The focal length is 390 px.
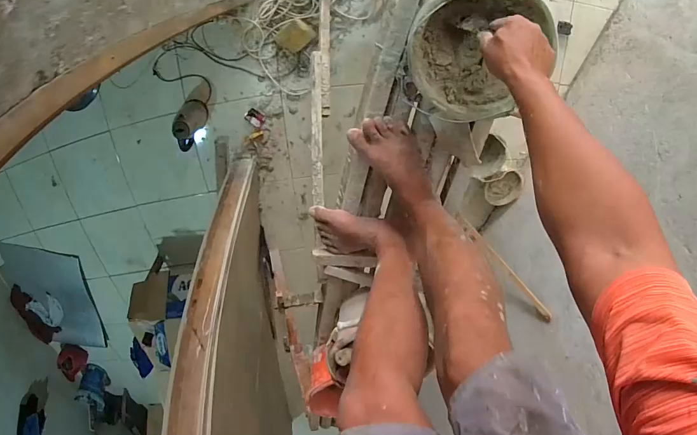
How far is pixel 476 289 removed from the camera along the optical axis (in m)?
0.492

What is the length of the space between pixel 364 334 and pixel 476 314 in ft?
0.723

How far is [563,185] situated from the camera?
0.964 feet

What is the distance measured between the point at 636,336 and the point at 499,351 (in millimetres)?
248

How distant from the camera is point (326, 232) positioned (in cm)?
84.1

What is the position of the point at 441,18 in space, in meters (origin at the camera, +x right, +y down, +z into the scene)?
(0.138, -0.335, 0.579)

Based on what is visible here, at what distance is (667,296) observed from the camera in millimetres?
175

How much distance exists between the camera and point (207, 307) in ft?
3.732

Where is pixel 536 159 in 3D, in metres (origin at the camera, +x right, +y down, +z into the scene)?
(0.178, -0.059, 0.344)

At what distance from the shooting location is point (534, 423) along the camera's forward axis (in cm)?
34.8

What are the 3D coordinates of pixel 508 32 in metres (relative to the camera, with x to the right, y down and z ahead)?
(0.183, -0.233, 0.413)

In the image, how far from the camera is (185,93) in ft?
5.551

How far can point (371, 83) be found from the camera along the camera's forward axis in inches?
26.96

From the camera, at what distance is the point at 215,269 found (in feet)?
4.191
